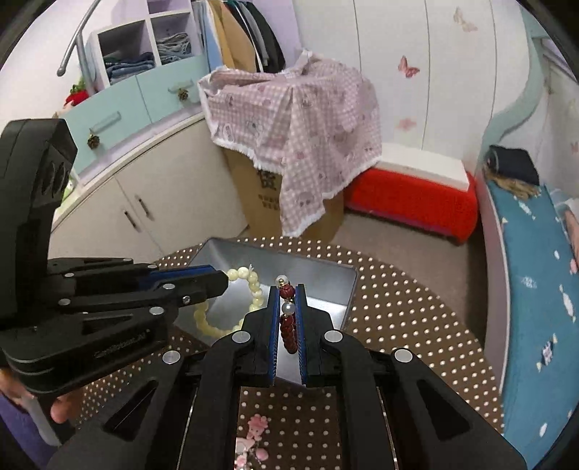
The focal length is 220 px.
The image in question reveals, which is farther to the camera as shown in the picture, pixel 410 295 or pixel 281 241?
pixel 281 241

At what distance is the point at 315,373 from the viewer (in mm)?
60

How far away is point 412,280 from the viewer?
0.21 metres

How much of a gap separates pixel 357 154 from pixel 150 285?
3.519ft

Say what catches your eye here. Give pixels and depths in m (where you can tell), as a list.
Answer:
- dark red bead bracelet [289, 332]
- tin [325, 274]: 0.178 m
- pale bracelet [217, 318]

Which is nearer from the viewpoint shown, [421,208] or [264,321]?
[264,321]

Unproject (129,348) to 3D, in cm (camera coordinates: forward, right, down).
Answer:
(6.7, -6.3, 4.3)

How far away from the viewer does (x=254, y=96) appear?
65.0cm

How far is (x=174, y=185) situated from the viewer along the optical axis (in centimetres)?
81.2

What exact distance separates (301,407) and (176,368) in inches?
5.65

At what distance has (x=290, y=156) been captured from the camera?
67.3 centimetres

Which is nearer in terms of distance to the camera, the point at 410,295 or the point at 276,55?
the point at 410,295

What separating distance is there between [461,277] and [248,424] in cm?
122.0

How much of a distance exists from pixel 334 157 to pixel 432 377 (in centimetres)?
90.3

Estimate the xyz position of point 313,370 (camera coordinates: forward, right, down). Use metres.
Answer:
(0.062, 0.009, 0.041)

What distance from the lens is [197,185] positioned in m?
0.91

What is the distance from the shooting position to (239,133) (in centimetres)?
79.6

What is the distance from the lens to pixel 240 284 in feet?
0.80
